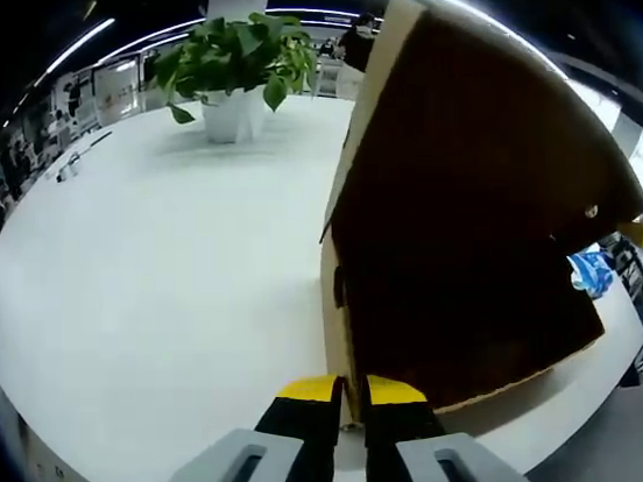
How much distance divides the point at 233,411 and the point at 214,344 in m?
0.06

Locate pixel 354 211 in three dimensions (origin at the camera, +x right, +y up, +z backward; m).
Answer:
(0.026, 0.024, -0.193)

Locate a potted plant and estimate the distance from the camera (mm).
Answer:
[238,71], 341 mm

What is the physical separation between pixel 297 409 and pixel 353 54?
2.86 m

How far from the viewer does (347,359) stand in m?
0.10

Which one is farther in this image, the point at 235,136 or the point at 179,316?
the point at 235,136

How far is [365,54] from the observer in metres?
2.01

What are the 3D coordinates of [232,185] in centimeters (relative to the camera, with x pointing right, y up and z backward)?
(-14.1, 8.8, -36.2)

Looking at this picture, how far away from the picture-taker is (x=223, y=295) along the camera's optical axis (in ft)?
0.74

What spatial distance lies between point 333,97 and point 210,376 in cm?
305.0

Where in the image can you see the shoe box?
[458,227]

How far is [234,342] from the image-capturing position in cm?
19.2

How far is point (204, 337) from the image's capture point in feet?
0.63

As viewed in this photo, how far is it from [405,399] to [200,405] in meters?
0.17

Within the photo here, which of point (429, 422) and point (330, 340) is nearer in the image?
point (429, 422)

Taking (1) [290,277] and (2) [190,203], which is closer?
(1) [290,277]

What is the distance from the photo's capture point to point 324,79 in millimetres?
2520

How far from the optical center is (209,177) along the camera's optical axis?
378 millimetres

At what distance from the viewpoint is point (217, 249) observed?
0.874ft

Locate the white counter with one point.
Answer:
(145, 262)
